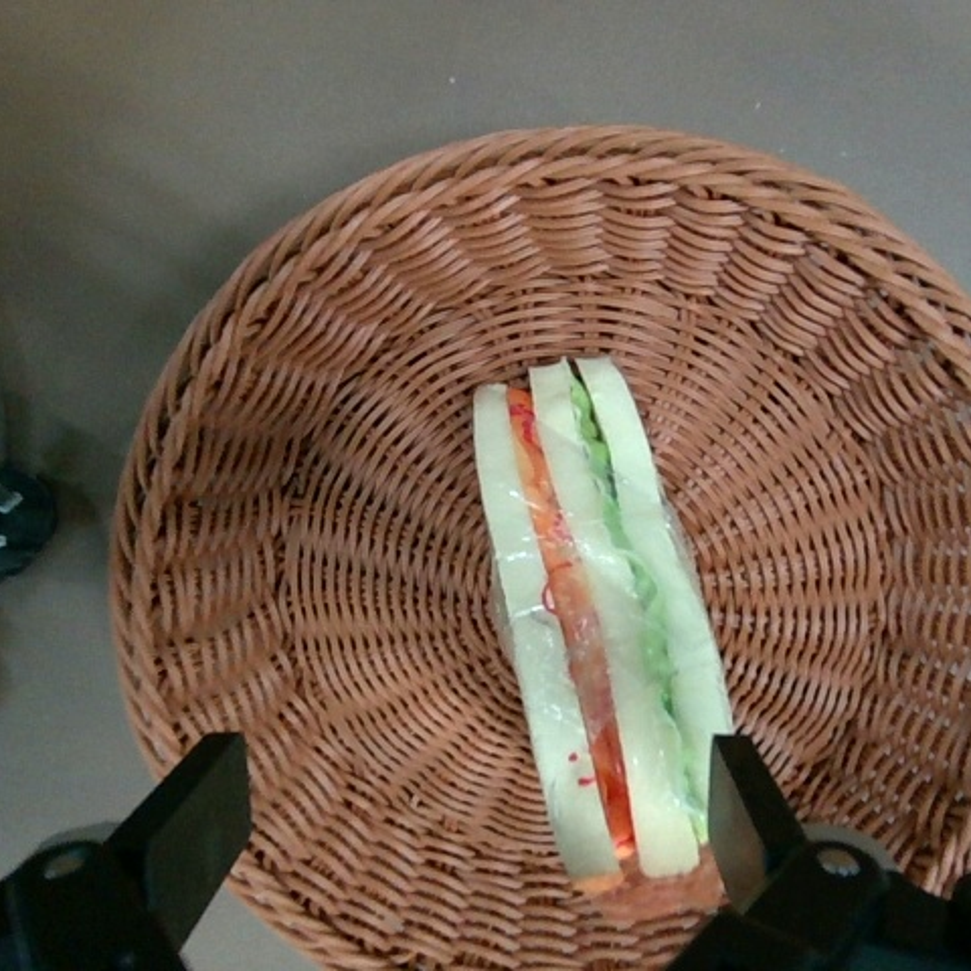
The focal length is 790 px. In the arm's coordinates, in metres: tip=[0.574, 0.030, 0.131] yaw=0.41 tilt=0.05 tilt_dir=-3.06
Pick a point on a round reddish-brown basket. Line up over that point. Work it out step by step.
Round reddish-brown basket: pixel (846, 423)
Where the gripper would land: (526, 584)
Gap right in the picture: about 0.110 m
Gap up in the picture: about 0.060 m
Picture right, in the arm's axes = (cos(yaw), sin(yaw)) = (cos(0.41), sin(0.41)) = (0.917, 0.399)
Picture up, in the arm's axes = (-sin(yaw), cos(yaw)) = (-0.399, 0.917)
Move = gap right * picture right + gap up * picture up = 0.110 * (0.917, 0.399) + 0.060 * (-0.399, 0.917) = (0.077, 0.099) m
Target = tip + move = (0.574, 0.030) + (0.077, 0.099) = (0.651, 0.129) m
Distance to move = sqrt(0.077^2 + 0.099^2) = 0.125 m
Lined up before moving (within 0.02 m)? 0.125 >= 0.02, so no
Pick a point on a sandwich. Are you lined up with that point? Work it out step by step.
Sandwich: pixel (607, 636)
Where the gripper would land: (526, 584)
Gap right in the picture: about 0.028 m
Gap up in the picture: about 0.013 m (as if seen from straight overhead; perspective puts the point's pixel below the landing spot)
Picture right, in the arm's axes = (cos(yaw), sin(yaw)) = (cos(0.41), sin(0.41)) = (0.917, 0.399)
Picture up, in the arm's axes = (-sin(yaw), cos(yaw)) = (-0.399, 0.917)
Move = gap right * picture right + gap up * picture up = 0.028 * (0.917, 0.399) + 0.013 * (-0.399, 0.917) = (0.020, 0.023) m
Target = tip + move = (0.574, 0.030) + (0.020, 0.023) = (0.594, 0.053) m
Distance to move = sqrt(0.020^2 + 0.023^2) = 0.030 m
Lined up (within 0.02 m)? 0.030 >= 0.02, so no
